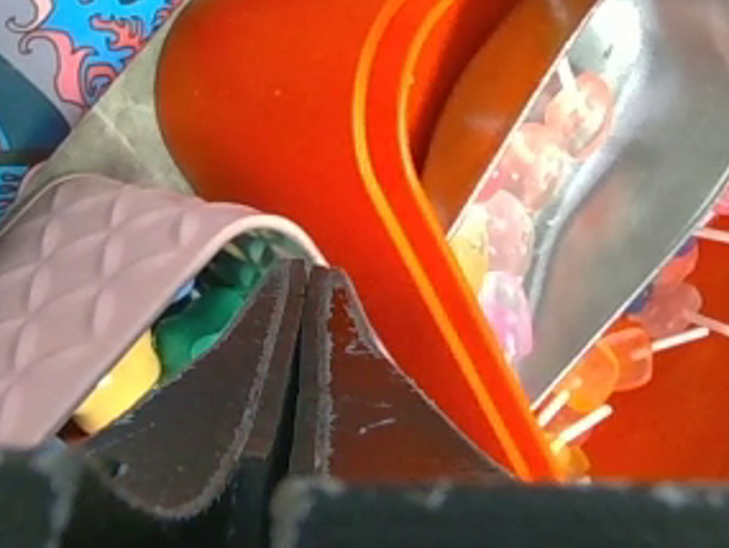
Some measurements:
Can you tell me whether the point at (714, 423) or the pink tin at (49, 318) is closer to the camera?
pink tin at (49, 318)
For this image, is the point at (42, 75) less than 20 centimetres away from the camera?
Yes.
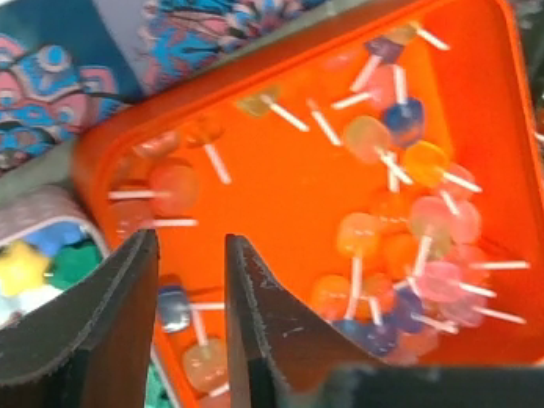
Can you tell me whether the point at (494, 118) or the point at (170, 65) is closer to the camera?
point at (170, 65)
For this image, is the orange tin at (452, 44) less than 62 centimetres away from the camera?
Yes.
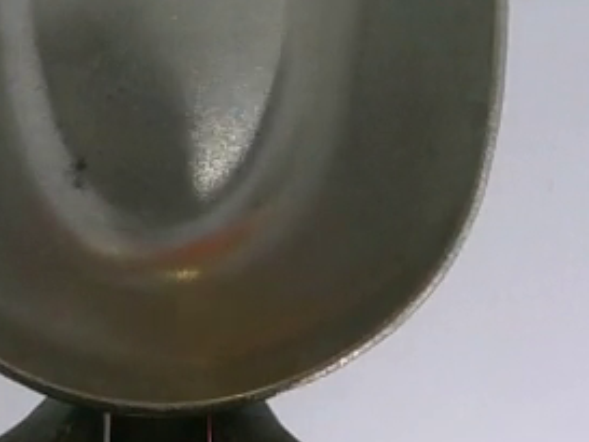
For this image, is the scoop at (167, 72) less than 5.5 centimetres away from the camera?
No.
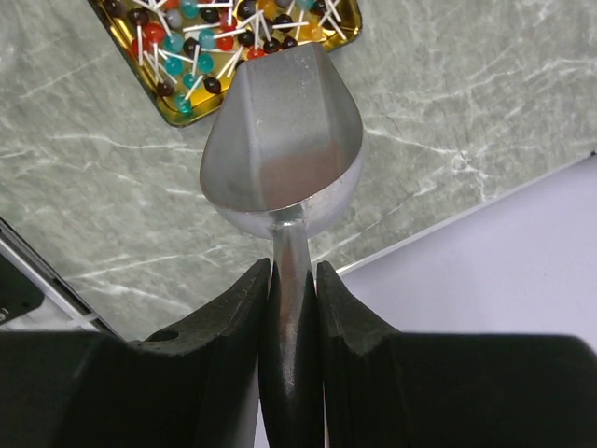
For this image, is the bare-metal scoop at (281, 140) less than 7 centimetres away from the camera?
No.
